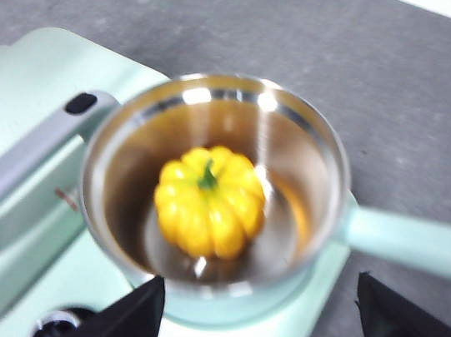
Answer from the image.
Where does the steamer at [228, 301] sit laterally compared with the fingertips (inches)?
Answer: Left 0.7 in.
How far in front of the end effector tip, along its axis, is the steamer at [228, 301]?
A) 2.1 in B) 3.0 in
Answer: A)
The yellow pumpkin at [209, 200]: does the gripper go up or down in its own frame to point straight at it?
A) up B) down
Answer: B)
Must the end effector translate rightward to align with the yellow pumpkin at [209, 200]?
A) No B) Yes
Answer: A)
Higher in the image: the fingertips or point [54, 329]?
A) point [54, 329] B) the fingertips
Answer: B)
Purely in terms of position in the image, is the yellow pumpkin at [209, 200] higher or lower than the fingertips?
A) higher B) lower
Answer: A)
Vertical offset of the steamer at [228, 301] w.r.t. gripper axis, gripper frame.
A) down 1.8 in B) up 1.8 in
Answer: A)
